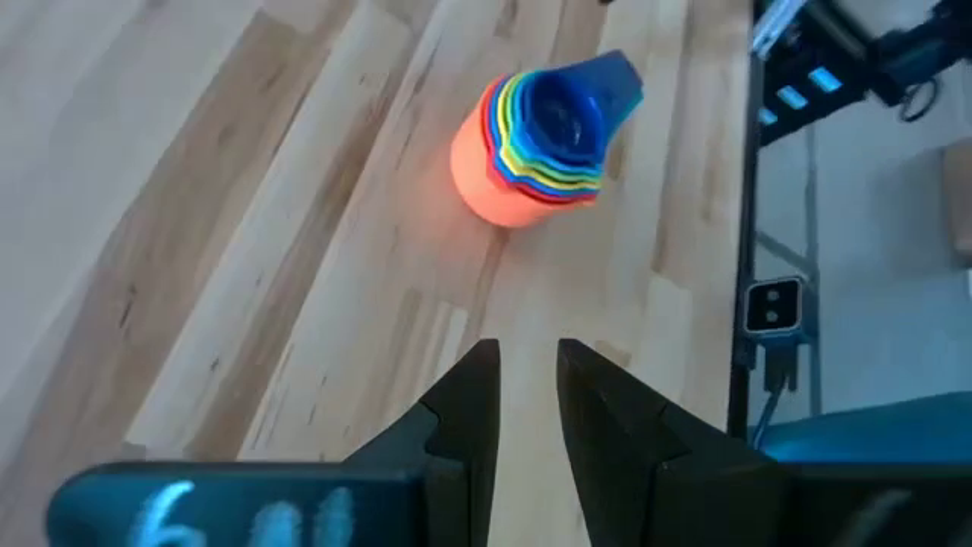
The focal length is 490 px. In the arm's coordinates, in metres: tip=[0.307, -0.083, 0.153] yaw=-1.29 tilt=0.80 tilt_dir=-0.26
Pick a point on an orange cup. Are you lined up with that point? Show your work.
Orange cup: at (497, 202)
Spot straight below the gripper: (357, 406)
Offset right in the image ≈ 0.060 m
Offset up in the image ≈ 0.111 m
Image right, in the arm's axes = (cos(yaw), sin(yaw)) = (cos(-1.29), sin(-1.29)) = (0.277, -0.961)
Image up, in the arm's axes = (-sin(yaw), cos(yaw)) = (0.961, 0.277)
Move = offset right · image right + offset up · image up = 0.060 · (0.277, -0.961) + 0.111 · (0.961, 0.277) = (0.123, -0.027) m
New position = tip + move = (0.307, -0.083) + (0.123, -0.027) = (0.430, -0.110) m
Length of the move = √(0.123² + (-0.027)²) = 0.126 m
Lined up (within 0.02 m)? 0.126 ≥ 0.02, so no
